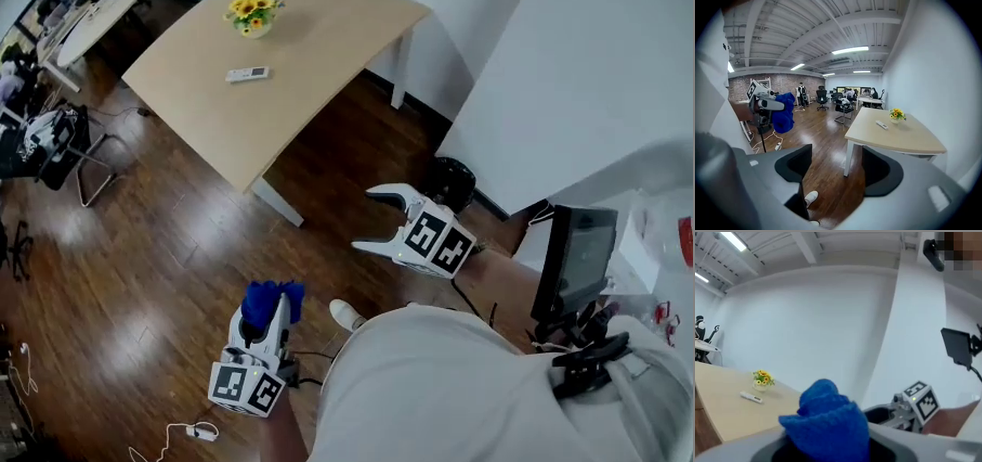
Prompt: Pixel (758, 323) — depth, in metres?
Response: 1.79 m.

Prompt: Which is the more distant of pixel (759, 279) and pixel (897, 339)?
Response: Pixel (759, 279).

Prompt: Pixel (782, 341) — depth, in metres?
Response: 1.49 m.

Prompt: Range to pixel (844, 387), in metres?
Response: 1.09 m.

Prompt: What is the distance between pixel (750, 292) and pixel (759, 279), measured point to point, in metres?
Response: 0.37 m.

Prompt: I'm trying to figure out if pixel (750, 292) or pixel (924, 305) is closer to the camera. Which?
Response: Pixel (924, 305).

